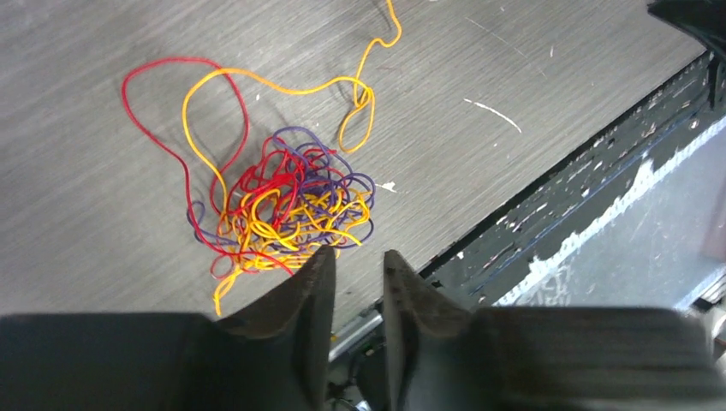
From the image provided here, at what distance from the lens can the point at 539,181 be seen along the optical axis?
398 millimetres

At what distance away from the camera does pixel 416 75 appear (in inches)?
11.19

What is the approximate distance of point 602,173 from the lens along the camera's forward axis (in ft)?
1.41

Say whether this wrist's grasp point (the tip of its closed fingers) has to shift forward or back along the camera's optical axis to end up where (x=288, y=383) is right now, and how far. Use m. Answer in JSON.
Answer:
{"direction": "back", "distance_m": 0.078}

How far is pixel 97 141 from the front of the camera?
216 mm

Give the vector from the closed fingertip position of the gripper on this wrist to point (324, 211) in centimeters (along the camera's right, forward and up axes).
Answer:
(-2.2, 9.3, 1.5)

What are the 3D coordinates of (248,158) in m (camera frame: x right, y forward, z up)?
(-0.079, 0.257, 0.034)

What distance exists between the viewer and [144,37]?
0.676 feet

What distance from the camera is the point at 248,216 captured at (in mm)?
230

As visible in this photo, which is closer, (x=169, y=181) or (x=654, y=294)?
(x=169, y=181)

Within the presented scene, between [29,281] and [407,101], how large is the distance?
0.928 feet

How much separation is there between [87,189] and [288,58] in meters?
0.15

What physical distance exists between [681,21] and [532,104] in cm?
17.8

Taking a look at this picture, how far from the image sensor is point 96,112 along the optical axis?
0.691 ft

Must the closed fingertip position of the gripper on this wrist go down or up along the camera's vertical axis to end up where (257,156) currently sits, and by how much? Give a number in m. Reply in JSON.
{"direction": "up", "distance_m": 0.054}

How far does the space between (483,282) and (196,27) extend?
359 millimetres

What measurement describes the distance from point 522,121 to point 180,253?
315 millimetres

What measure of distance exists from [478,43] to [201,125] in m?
0.22

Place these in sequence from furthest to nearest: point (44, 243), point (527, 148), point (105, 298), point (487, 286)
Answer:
point (487, 286) → point (527, 148) → point (105, 298) → point (44, 243)

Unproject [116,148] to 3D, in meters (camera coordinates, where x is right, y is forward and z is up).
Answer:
(-0.149, 0.222, 0.036)

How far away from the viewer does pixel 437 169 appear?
329 mm

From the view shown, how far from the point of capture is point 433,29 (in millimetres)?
275

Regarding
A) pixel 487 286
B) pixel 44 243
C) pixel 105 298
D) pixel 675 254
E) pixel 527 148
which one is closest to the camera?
pixel 44 243

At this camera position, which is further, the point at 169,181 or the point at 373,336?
the point at 373,336

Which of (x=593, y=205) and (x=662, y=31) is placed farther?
(x=593, y=205)

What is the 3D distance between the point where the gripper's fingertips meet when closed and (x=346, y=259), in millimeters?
180

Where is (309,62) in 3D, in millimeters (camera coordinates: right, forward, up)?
(-36, 248, 98)
